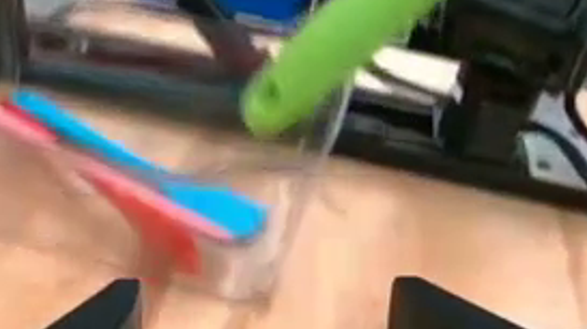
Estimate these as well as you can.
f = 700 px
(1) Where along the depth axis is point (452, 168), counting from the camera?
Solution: The camera is 504 mm from point (452, 168).
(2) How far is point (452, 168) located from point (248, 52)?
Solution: About 165 mm apart.
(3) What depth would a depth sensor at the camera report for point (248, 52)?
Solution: I'd say 486 mm.
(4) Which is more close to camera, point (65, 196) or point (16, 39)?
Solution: Point (65, 196) is in front.
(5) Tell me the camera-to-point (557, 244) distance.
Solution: Roughly 478 mm from the viewpoint.
